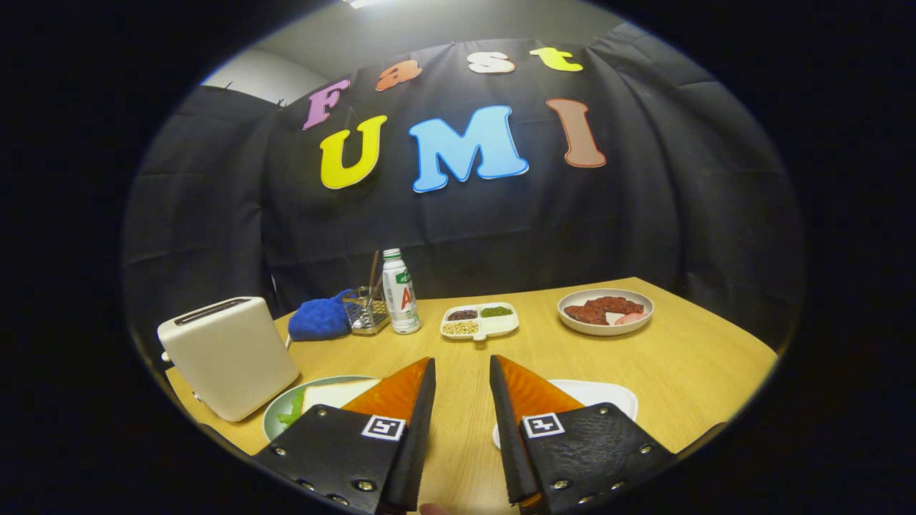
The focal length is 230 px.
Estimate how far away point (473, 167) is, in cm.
62.6
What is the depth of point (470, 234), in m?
0.67
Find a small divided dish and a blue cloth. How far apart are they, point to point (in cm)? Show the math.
Small divided dish: pixel (494, 326), depth ≈ 44.7 cm
Blue cloth: pixel (319, 322), depth ≈ 46.0 cm
Offset across the image ≈ 40.0 cm
Depth offset = 46.0 - 44.7 = 1.3 cm
Total distance = √(offset across the image² + depth offset²) = √(40.0² + 1.3²) = 40.0 cm
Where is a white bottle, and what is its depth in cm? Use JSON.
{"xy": [396, 276], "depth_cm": 46.4}
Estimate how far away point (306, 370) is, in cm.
32.5
